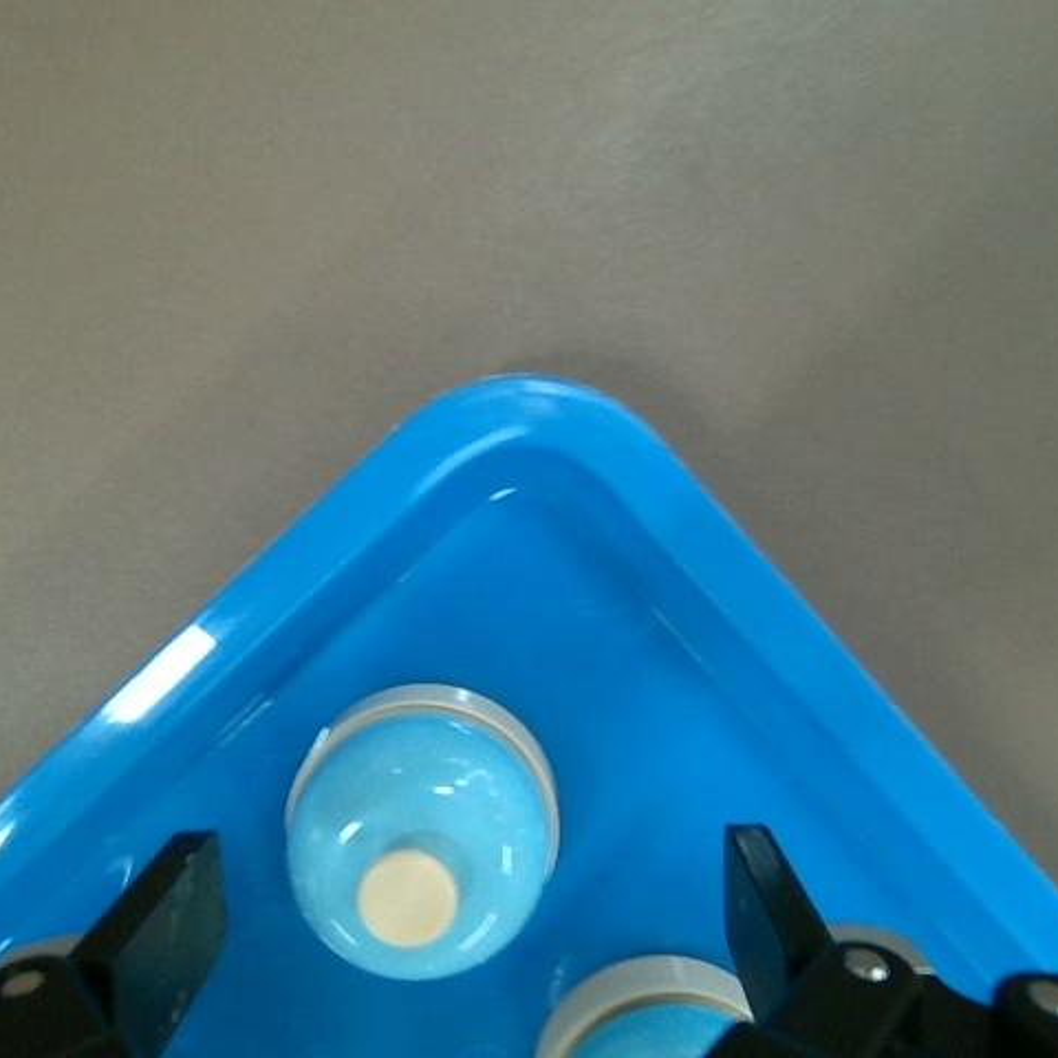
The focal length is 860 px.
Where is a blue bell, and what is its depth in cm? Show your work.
Position in the image: (422, 829)
Endpoints: (422, 684), (422, 979)
Size in the image = 979 - 684 = 295 px
Physical size ~ 6.4 cm
Depth = focal length * physical size / size in the image = 860 * 6.4 / 295 = 18.7 cm
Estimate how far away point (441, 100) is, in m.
0.202
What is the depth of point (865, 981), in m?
0.100
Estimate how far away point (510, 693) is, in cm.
21.1
